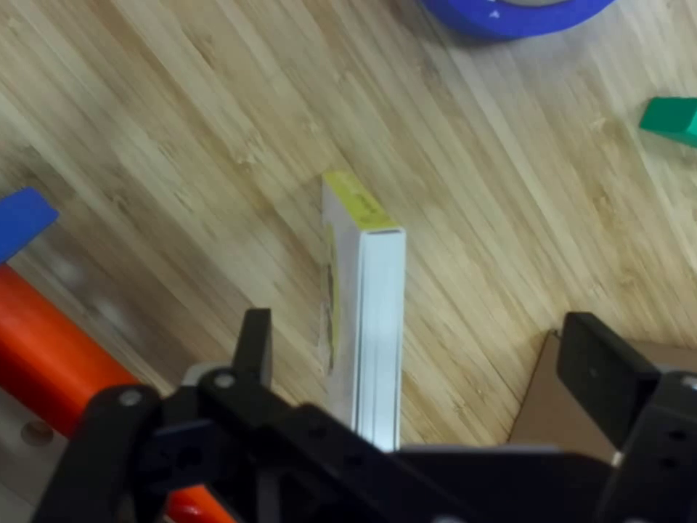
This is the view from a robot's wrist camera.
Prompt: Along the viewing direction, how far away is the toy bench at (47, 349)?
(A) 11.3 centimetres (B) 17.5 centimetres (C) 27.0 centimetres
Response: B

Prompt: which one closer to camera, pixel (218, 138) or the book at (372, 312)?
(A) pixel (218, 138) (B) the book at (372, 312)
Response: B

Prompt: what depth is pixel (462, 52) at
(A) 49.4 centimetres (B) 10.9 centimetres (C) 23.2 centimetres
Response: C

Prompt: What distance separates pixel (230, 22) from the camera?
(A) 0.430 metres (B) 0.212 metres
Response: B

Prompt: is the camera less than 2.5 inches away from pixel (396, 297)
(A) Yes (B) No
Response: B

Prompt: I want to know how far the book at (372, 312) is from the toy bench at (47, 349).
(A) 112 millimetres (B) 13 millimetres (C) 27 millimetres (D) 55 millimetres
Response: A

